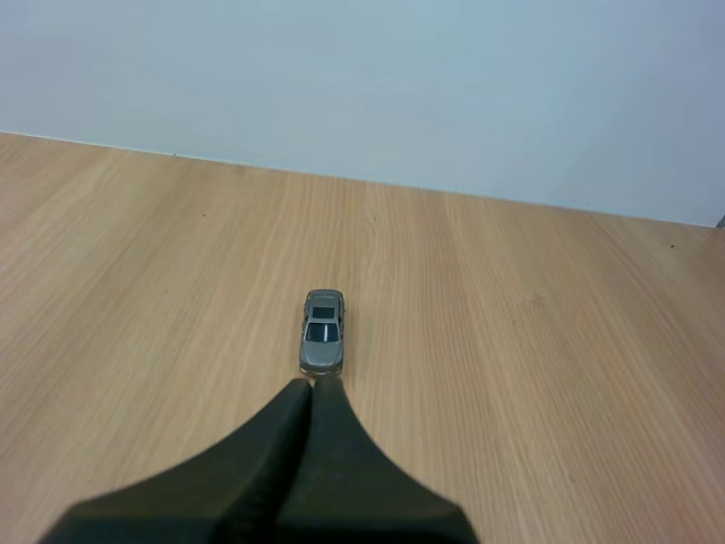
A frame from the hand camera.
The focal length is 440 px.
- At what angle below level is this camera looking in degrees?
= 39
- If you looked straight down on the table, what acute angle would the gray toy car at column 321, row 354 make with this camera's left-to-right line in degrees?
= 87
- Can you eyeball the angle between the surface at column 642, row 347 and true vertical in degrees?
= 90
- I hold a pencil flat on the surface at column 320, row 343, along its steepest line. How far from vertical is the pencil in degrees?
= 73
